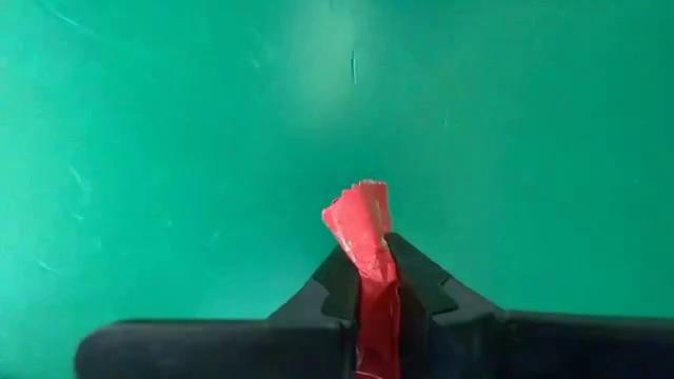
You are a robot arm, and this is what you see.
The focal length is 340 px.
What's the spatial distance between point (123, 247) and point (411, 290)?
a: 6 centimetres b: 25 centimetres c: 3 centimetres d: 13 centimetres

d

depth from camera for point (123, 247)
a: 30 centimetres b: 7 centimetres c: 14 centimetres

c

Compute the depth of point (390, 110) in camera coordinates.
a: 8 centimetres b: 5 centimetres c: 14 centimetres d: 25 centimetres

c

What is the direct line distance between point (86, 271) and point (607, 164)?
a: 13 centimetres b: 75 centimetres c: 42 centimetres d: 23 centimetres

d

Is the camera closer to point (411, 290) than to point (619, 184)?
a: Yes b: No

a

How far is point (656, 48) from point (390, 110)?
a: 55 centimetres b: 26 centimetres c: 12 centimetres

c

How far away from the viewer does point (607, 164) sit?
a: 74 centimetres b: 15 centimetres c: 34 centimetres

b

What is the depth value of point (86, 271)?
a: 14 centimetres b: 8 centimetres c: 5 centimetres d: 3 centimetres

a

